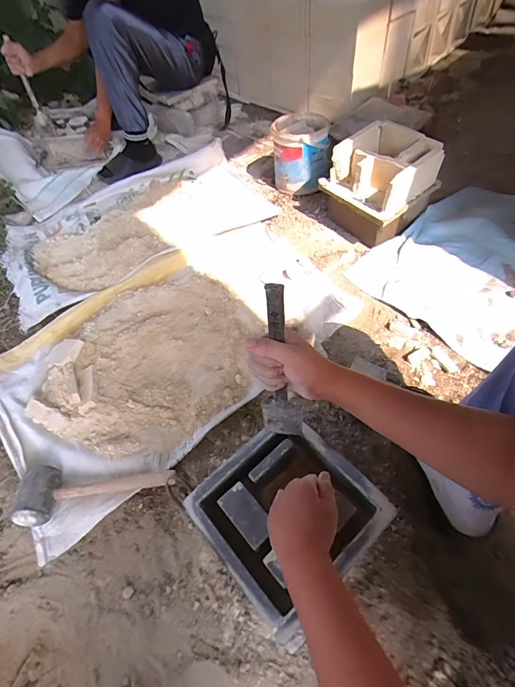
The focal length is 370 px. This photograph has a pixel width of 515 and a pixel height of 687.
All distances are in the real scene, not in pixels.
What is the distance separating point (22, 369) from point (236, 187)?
0.848 meters

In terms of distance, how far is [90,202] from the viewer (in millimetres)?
1283

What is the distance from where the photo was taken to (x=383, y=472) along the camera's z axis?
0.708 meters

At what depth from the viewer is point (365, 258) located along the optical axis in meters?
1.026

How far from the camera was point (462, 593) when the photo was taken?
0.594 meters

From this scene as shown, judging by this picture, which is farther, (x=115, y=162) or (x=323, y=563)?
(x=115, y=162)

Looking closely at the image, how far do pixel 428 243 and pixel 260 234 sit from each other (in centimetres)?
48.7

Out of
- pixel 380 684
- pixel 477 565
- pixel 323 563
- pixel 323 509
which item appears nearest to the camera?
pixel 380 684

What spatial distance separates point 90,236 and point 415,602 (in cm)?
122.2

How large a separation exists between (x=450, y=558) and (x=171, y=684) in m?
0.492

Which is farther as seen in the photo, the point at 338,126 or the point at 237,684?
the point at 338,126

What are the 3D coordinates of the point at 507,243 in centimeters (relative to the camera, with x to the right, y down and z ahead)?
(70.0, -27.9, 103.5)

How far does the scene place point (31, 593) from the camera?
2.132 ft

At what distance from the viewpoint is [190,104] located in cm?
140.7

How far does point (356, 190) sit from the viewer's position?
1.024m

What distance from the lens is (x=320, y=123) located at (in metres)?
1.106

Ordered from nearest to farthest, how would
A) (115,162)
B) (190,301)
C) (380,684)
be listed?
(380,684), (190,301), (115,162)

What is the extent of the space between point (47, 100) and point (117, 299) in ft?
4.558

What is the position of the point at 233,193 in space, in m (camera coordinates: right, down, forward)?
(-0.081, -0.506, 1.242)

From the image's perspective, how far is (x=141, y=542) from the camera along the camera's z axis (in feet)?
2.252

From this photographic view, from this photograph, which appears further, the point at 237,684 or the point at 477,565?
the point at 477,565

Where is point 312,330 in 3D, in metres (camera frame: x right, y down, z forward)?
(0.134, -0.032, 0.900)

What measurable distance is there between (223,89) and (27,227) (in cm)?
90.9
